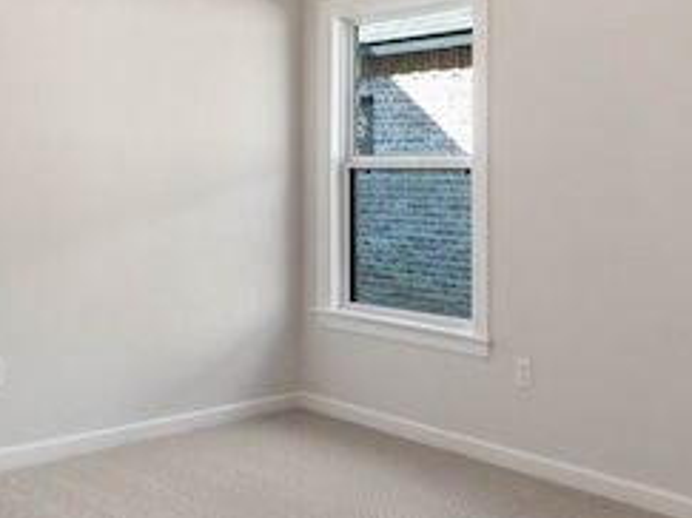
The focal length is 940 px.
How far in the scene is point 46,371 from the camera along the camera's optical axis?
3875 mm

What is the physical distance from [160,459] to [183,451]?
0.15 metres

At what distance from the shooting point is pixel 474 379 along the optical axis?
4113 mm

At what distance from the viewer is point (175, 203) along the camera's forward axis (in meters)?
4.29

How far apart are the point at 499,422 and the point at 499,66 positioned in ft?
4.85

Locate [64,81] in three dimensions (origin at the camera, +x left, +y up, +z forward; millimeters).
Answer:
(1194, 753, 3833)

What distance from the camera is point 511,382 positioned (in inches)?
157

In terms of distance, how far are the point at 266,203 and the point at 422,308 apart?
935 mm

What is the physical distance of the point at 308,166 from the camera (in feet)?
15.7

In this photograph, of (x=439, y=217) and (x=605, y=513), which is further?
(x=439, y=217)

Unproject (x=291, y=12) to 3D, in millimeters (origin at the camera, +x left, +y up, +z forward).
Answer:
(284, 1265, 4723)

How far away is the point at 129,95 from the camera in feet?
13.3

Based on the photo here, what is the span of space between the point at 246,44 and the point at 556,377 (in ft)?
6.95

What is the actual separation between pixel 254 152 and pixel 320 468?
5.18 feet

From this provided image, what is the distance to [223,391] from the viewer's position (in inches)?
180

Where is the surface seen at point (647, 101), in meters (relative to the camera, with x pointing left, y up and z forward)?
(-1.09, 0.58, 3.51)

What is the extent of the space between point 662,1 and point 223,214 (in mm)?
2142

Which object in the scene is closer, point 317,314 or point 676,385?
point 676,385

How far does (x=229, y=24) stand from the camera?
4.45 m

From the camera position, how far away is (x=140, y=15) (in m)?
4.09

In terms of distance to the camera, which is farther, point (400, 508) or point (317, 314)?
point (317, 314)
